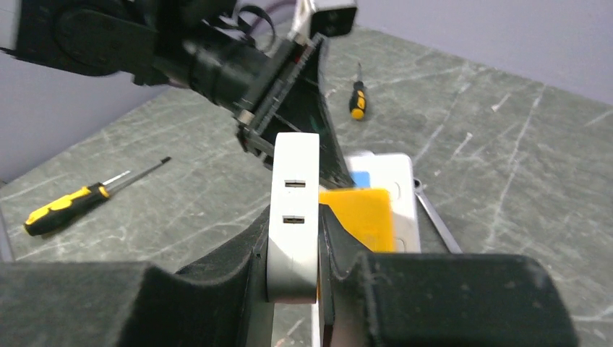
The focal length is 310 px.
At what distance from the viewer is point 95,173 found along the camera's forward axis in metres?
0.492

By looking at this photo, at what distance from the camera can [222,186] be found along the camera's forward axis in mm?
436

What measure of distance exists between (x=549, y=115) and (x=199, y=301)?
530 mm

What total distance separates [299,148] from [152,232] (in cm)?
36.5

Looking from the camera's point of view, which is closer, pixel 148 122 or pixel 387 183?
pixel 387 183

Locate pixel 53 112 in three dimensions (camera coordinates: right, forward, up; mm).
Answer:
(-435, 521, 100)

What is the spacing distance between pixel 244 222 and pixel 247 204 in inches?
1.07

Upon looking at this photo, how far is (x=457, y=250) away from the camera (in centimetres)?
33.2

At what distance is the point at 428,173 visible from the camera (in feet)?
1.317

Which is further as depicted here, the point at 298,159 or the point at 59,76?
the point at 59,76

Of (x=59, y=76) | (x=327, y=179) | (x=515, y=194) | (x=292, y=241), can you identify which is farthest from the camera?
(x=59, y=76)

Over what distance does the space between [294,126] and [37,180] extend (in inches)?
20.02

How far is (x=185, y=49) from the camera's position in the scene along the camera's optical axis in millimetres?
246

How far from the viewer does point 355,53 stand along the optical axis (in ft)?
1.964

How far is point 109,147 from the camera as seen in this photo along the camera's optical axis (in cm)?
52.5

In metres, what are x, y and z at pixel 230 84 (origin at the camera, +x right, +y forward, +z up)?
(-0.064, 0.246, 0.069)

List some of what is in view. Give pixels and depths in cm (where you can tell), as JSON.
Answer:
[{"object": "power strip", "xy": [394, 195]}, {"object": "yellow-and-black screwdriver", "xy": [65, 206], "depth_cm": 42.2}, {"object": "plug", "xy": [293, 188], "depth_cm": 10.7}]

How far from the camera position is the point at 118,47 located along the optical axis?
214mm
